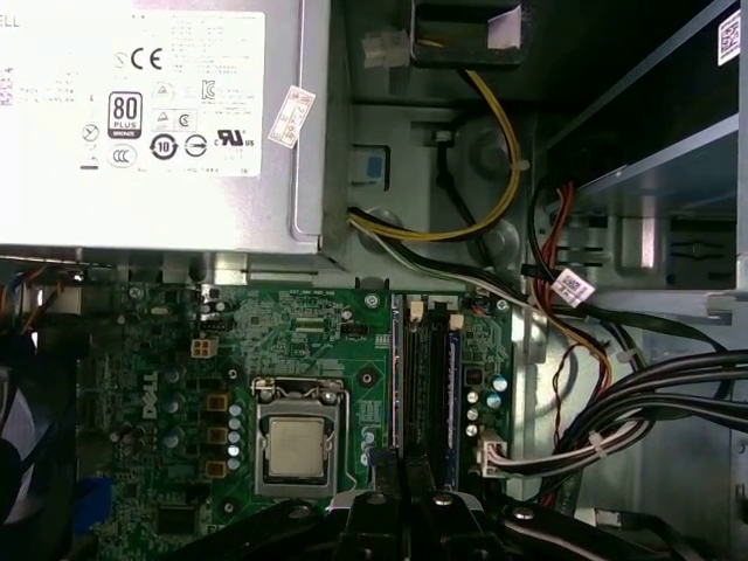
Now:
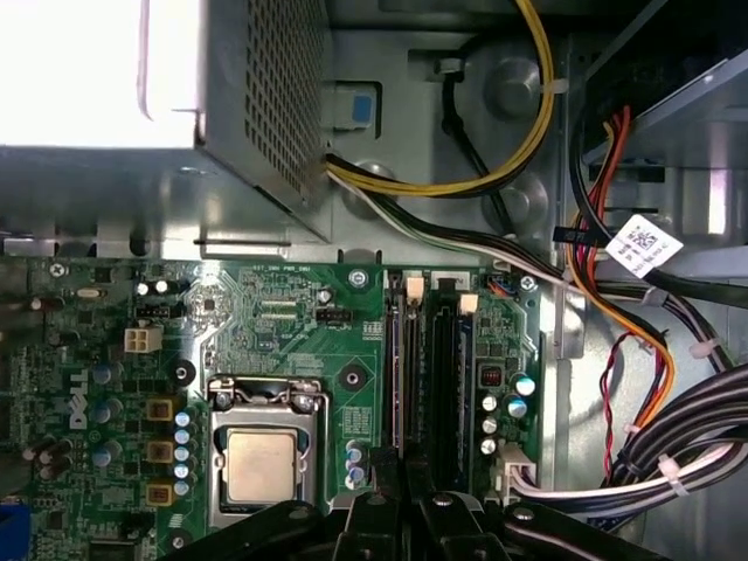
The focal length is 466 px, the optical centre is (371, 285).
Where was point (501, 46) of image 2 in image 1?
[483, 119]
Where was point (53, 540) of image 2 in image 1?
[129, 506]
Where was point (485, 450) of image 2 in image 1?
[469, 433]
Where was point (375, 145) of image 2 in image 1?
[385, 195]
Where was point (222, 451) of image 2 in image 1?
[265, 435]
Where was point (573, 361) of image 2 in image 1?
[538, 365]
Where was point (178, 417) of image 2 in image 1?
[231, 408]
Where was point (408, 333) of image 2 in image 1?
[410, 343]
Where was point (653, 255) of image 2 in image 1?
[579, 294]
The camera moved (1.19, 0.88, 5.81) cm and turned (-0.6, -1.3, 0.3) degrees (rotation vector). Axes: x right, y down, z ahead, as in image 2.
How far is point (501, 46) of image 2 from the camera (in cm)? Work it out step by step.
Same point in image 1: (483, 119)
Lens distortion: small
With the camera's turn undone = (483, 119) rotated by (0.6, 1.3, -0.3) degrees = (494, 112)
Disparity in y = 112 - 46 = 66 px
Pixels from centre = 112 - 285 = -173 px
Depth = (focal length * move down - pixels from centre * move ahead) / disparity = (466 * 0.88 - (-173) * 5.81) / 66 = (410.08 - (-1005.13)) / 66 = 1415.21 / 66 = 21.4 cm
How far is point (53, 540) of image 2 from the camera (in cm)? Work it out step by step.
Same point in image 1: (129, 506)
Lens distortion: small
With the camera's turn undone = (129, 506) rotated by (0.6, 1.3, -0.3) degrees = (145, 499)
Disparity in x = 145 - 53 = 92 px
Pixels from centre = 145 - 371 = -226 px
Depth = (focal length * move right - pixels from centre * move ahead) / disparity = (466 * 1.19 - (-226) * 5.81) / 92 = (554.54 - (-1313.06)) / 92 = 1867.6 / 92 = 20.3 cm
